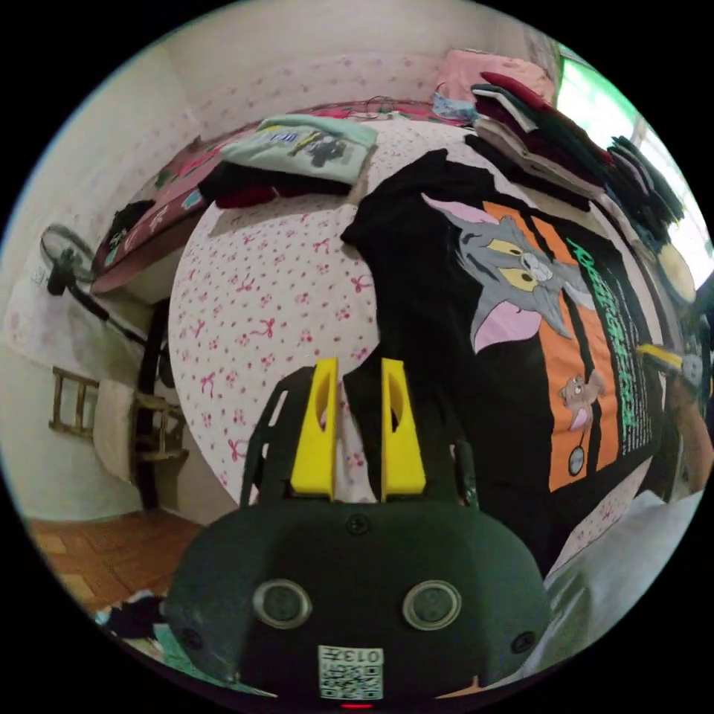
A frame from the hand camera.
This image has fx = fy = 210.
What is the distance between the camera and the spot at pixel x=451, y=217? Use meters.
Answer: 0.274 meters
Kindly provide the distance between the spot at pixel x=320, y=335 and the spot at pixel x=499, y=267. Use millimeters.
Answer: 264 millimeters
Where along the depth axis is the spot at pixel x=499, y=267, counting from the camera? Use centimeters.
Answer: 24.1 centimeters
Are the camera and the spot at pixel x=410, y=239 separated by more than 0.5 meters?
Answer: no
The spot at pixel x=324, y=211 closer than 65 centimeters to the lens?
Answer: yes
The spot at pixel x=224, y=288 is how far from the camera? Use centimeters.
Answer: 26.7 centimeters
